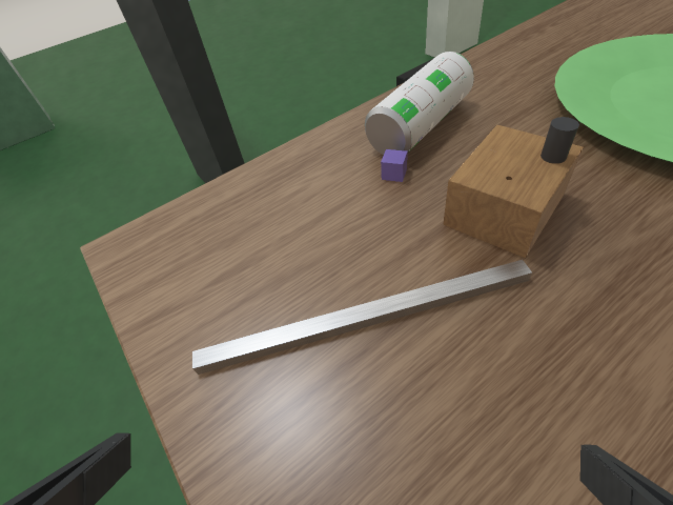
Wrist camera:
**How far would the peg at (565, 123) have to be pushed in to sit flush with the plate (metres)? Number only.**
0.027

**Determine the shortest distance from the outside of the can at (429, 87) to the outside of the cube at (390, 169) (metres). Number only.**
0.004

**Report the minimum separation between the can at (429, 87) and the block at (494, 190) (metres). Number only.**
0.064

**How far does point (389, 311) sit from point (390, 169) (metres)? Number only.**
0.151

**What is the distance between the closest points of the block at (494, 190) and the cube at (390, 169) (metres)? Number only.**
0.058

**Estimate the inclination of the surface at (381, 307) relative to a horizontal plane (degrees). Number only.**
0

